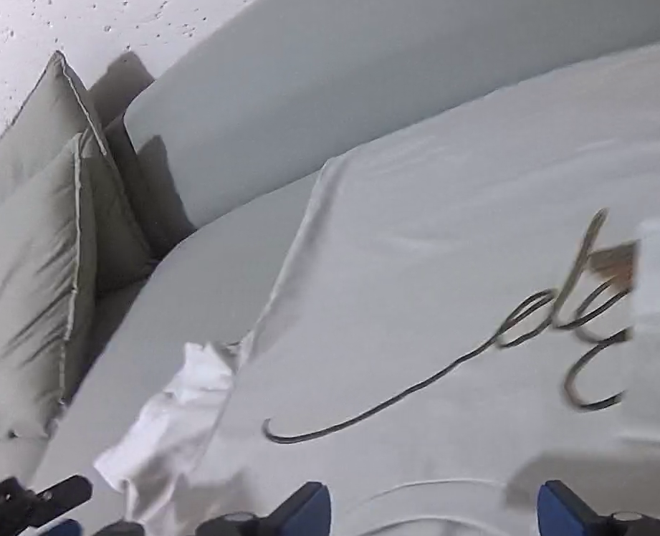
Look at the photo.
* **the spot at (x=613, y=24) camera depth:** 472 mm
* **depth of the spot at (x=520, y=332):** 264 mm
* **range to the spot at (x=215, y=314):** 543 mm
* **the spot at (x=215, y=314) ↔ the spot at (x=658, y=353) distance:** 434 mm
